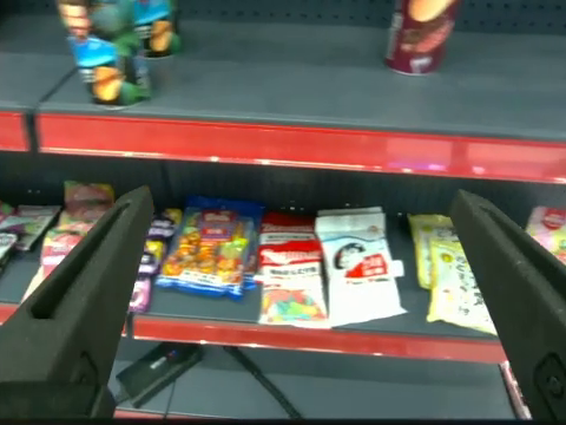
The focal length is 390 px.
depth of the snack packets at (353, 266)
71.1 cm.
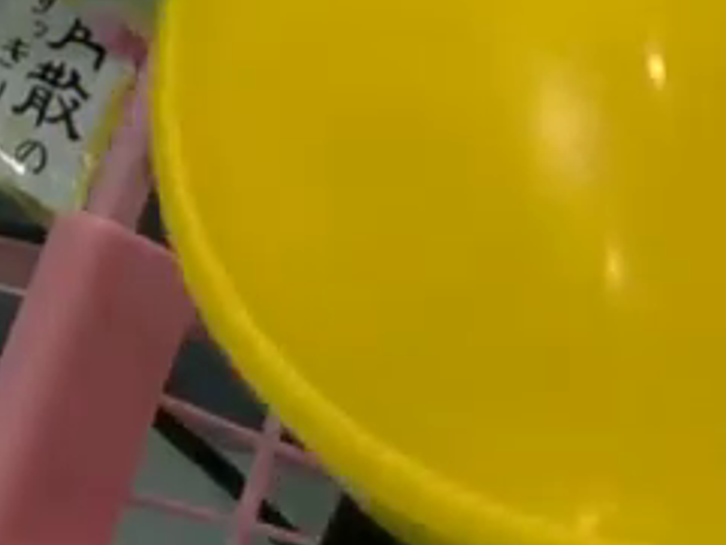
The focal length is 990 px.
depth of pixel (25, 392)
18.0 cm.
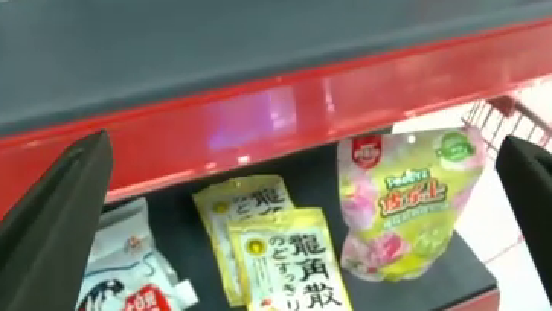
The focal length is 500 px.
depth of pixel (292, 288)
59.0 cm.
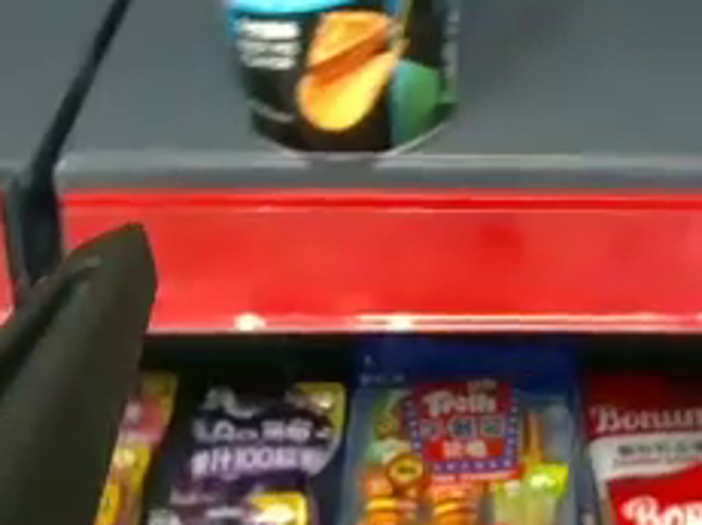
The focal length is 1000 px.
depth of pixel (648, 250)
26.3 cm.
